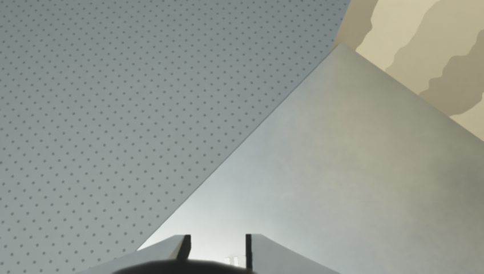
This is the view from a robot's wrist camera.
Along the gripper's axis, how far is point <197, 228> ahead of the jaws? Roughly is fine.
roughly 27cm
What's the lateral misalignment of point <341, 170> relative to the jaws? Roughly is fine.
right 14cm
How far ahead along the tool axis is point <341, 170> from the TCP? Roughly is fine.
roughly 31cm
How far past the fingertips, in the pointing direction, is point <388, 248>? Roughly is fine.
roughly 26cm
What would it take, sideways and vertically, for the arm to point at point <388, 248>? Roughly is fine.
right 18cm, then down 14cm
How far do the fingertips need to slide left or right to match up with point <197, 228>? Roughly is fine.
left 5cm
